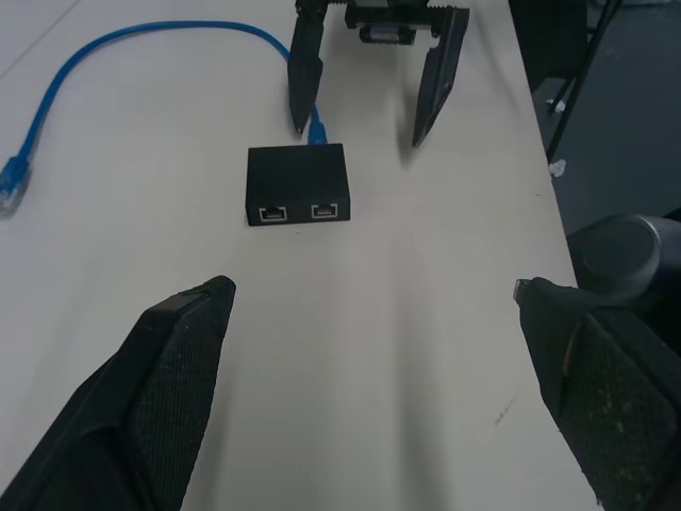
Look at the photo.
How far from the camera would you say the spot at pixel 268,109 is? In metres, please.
0.274 metres.
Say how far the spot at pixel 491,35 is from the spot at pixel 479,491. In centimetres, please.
32.7 centimetres
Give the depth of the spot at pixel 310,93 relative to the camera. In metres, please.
0.249 metres from the camera.
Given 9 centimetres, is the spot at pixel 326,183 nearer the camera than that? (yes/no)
no
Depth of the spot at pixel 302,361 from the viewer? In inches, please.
Around 7.2 inches.
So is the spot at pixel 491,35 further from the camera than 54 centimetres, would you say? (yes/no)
no
